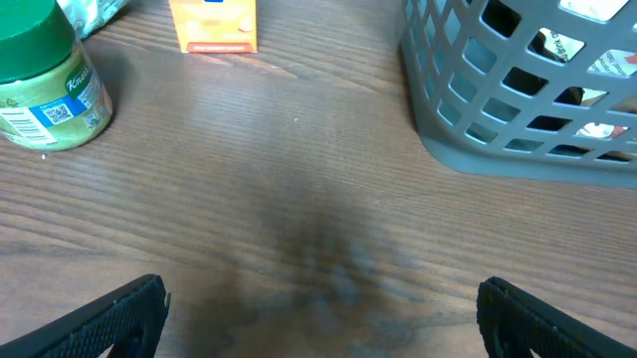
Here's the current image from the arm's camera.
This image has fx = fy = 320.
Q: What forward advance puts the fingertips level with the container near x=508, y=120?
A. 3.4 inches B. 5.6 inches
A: B
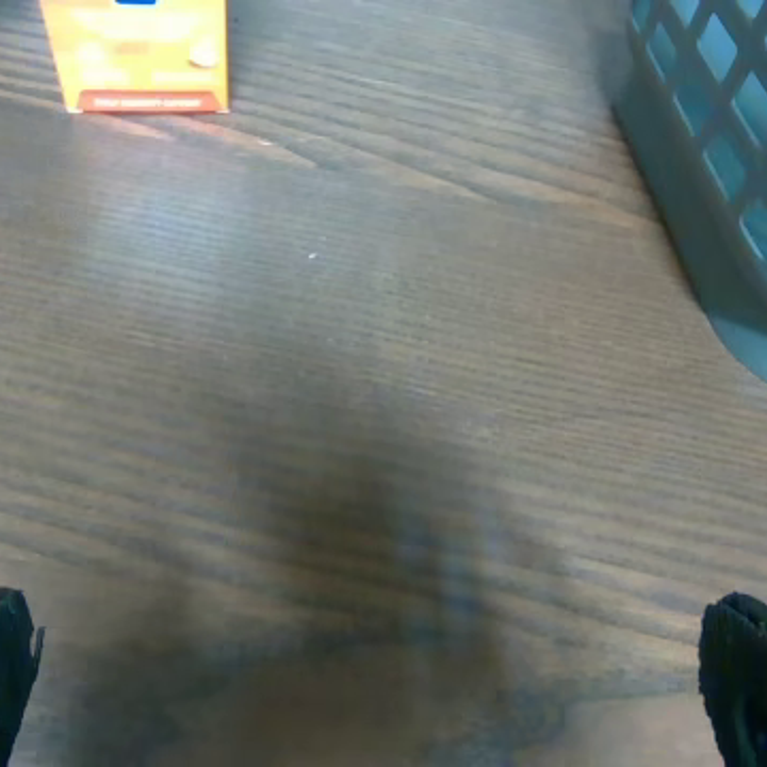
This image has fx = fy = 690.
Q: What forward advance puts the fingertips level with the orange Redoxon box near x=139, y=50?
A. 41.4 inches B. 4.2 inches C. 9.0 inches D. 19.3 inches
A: C
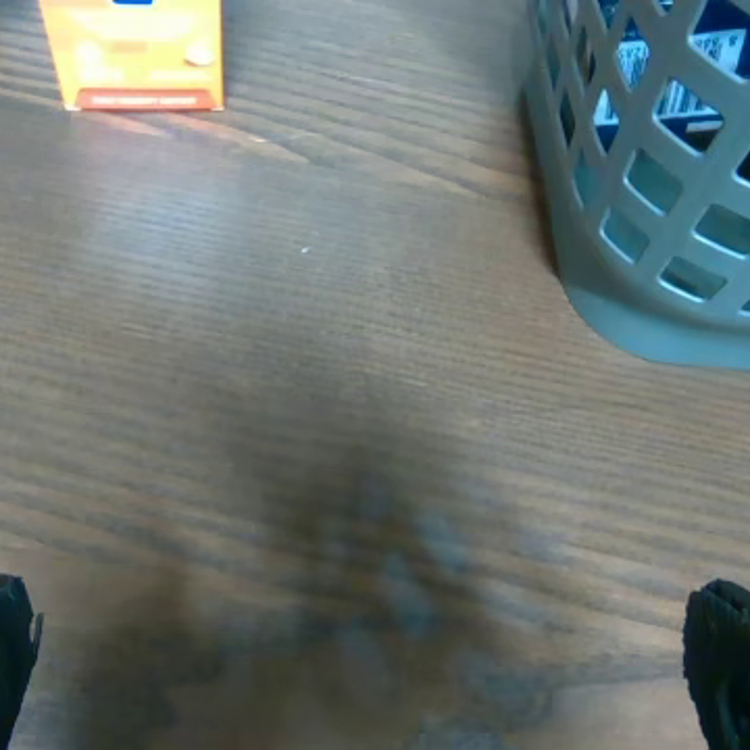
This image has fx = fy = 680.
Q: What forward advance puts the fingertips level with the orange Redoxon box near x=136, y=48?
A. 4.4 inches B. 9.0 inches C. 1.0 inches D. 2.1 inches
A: B
